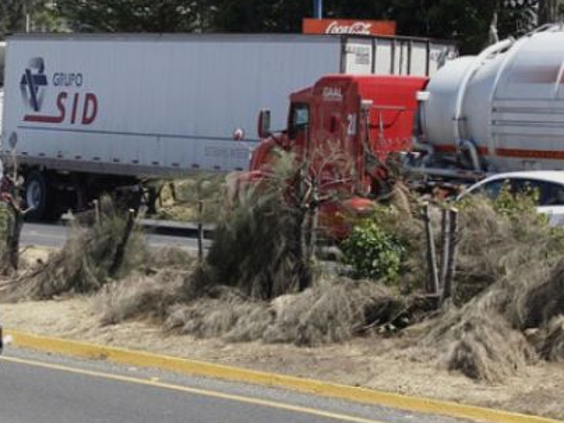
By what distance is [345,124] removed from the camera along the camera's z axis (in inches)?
1071

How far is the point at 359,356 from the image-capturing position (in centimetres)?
1626

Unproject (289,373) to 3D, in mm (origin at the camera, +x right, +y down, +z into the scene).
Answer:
(78, 1633, 16016)

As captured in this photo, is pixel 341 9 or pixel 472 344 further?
pixel 341 9

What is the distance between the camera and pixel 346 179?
19.3 meters

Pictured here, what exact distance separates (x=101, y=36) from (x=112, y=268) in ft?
60.0

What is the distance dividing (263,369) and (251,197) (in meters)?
3.17

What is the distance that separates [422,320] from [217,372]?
224 cm

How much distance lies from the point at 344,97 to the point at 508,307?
38.5 ft

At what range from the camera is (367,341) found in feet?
54.7

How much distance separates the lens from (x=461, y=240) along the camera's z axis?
56.2 feet

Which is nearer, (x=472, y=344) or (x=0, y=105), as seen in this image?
(x=472, y=344)

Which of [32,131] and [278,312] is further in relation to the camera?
[32,131]

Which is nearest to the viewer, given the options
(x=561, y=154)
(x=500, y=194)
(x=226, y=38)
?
(x=500, y=194)

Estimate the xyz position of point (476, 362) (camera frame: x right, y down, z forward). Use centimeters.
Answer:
(184, 143, 1508)

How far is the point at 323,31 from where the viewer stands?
138ft

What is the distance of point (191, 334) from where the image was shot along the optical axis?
18.0 meters

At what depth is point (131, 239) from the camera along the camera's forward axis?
21063mm

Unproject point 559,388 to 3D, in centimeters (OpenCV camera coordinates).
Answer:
(252, 161, 1448)

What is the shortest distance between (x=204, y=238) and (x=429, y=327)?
4579mm

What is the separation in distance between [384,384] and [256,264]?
3838 millimetres

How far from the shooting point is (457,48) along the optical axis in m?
32.5

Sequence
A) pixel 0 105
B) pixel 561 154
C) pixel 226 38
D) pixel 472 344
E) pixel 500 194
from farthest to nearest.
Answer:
pixel 0 105 → pixel 226 38 → pixel 561 154 → pixel 500 194 → pixel 472 344
